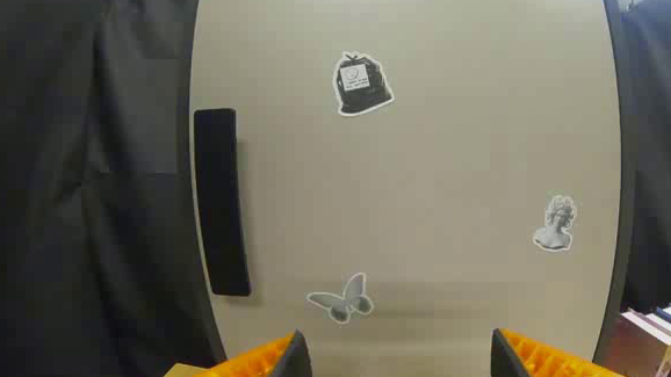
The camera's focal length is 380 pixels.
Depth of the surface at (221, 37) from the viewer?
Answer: 27 centimeters
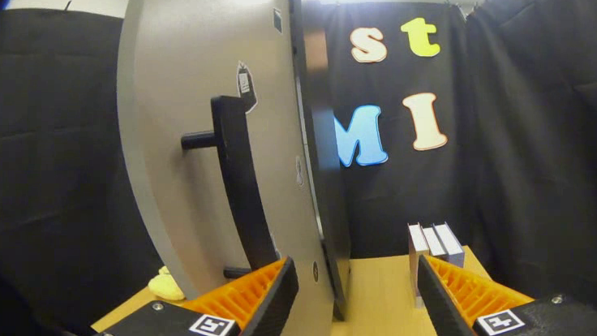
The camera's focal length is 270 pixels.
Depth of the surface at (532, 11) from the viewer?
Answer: 47 centimeters
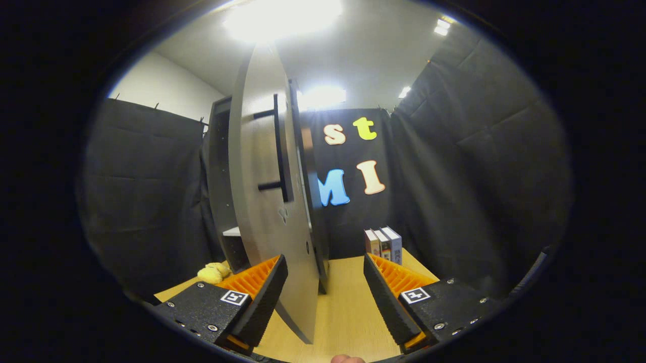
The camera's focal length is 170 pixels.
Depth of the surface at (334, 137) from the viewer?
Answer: 124 centimeters
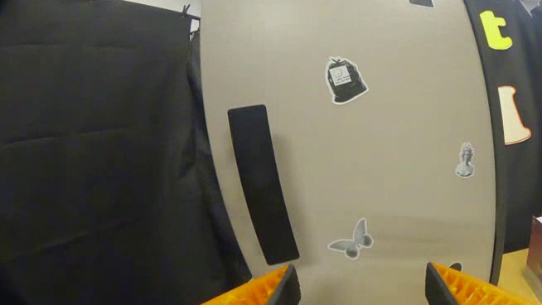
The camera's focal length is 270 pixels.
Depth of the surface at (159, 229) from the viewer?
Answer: 95 centimeters
